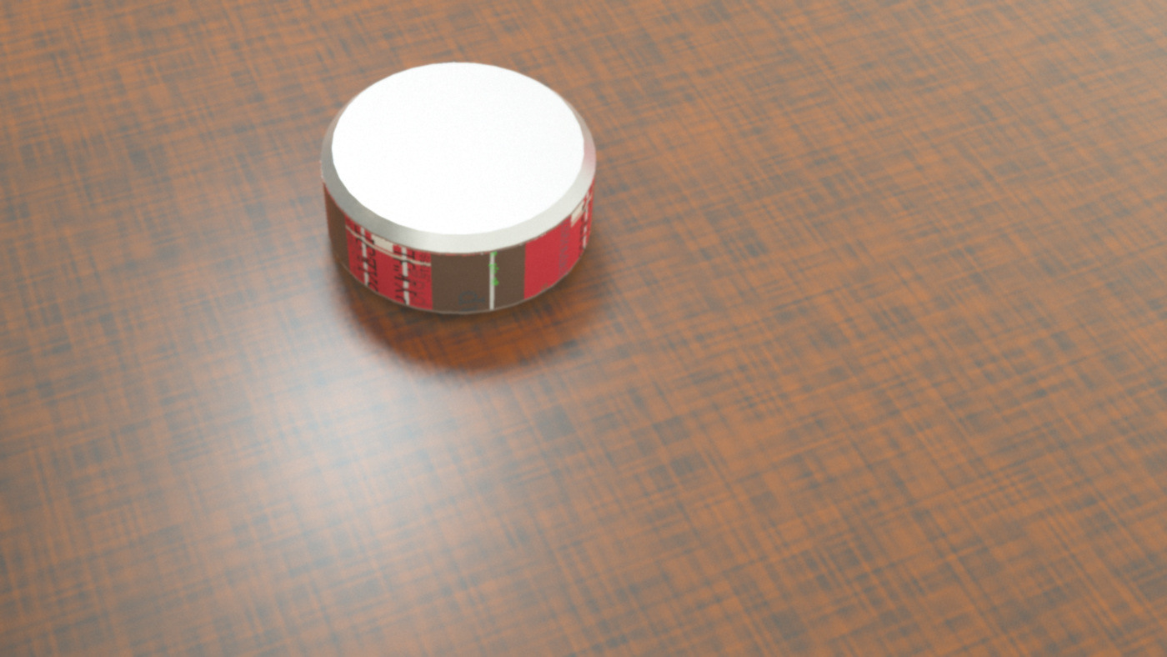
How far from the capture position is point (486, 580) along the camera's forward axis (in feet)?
1.40

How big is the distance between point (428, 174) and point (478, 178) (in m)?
0.01

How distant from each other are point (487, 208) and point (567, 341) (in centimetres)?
4.8

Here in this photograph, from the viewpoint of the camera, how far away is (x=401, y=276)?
476 millimetres

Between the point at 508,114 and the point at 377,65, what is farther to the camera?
the point at 377,65

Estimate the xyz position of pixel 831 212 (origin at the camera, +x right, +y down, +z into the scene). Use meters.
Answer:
(0.082, -0.039, 0.527)

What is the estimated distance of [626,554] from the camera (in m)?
0.43

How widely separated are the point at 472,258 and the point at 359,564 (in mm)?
96

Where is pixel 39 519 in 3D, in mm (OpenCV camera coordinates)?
(-149, 52, 433)

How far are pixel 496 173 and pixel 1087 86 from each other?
9.20 inches

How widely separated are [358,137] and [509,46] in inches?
4.17

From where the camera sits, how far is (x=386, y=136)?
19.26 inches

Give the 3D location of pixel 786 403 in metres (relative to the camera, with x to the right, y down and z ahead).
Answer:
(0.060, 0.022, 0.473)

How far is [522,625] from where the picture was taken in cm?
41.9

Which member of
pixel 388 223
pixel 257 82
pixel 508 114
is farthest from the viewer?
pixel 257 82

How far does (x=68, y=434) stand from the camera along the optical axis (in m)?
0.45

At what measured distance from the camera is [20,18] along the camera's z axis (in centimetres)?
57.2

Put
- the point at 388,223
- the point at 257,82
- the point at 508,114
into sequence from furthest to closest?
1. the point at 257,82
2. the point at 508,114
3. the point at 388,223

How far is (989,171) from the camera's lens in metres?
0.54

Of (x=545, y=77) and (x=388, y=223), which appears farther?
(x=545, y=77)

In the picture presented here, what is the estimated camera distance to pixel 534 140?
1.611 feet

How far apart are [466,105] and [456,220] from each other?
0.05 meters

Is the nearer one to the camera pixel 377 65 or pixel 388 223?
pixel 388 223
